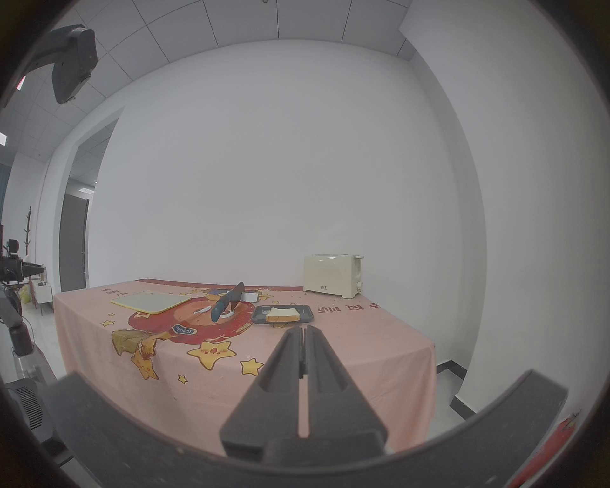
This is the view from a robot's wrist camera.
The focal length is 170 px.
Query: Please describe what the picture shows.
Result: A dark gripper faces a table covered with a pink, cartoon-patterned cloth, on which there are a cream toaster, a dark tray holding bread and a few other items, against a plain white wall.
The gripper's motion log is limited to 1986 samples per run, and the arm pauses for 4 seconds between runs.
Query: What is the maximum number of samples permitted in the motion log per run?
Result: 1986 samples
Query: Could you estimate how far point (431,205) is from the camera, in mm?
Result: 877 mm
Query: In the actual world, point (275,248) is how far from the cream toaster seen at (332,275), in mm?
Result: 329 mm
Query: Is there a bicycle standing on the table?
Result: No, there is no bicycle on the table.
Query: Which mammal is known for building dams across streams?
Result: The beaver
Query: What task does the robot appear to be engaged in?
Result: The gripper appears to be handling bread on a table, possibly in preparation for toasting.
